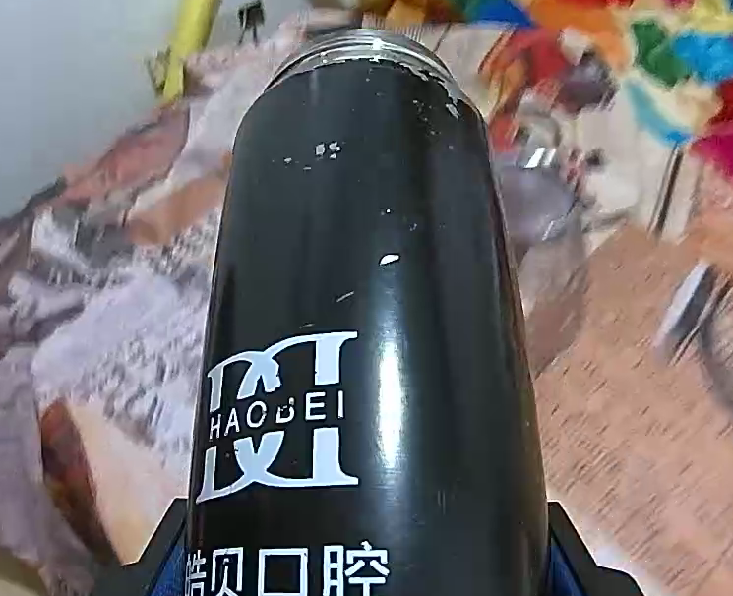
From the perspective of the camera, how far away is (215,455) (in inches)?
3.44

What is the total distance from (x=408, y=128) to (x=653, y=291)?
0.822ft

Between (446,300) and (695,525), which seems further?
(695,525)

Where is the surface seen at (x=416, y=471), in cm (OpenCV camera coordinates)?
(0.7, 2.3, 7.9)

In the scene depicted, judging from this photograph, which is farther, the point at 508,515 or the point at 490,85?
the point at 490,85

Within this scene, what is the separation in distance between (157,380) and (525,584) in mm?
286

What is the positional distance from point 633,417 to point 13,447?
426mm

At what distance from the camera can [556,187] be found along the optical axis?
254 millimetres

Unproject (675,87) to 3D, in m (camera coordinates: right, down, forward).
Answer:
(0.362, -0.258, 0.624)

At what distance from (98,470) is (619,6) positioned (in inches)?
28.10

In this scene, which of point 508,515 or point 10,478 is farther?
point 10,478

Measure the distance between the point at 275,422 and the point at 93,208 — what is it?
50.6cm

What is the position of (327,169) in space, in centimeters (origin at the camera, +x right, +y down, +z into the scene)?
(-0.7, -2.3, 10.5)

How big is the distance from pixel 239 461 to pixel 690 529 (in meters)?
0.233

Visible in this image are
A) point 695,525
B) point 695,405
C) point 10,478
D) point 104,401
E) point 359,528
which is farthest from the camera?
point 10,478

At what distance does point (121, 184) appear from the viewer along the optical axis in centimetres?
52.8

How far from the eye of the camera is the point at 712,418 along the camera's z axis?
0.261 m

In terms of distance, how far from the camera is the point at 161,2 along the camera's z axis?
1.177 m

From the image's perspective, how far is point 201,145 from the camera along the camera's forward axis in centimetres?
54.8

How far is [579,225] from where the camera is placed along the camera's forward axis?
0.252 m

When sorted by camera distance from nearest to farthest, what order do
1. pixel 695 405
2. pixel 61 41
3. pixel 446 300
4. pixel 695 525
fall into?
pixel 446 300 < pixel 695 525 < pixel 695 405 < pixel 61 41

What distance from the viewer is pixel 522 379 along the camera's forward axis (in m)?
0.100

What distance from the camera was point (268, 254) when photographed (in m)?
0.100
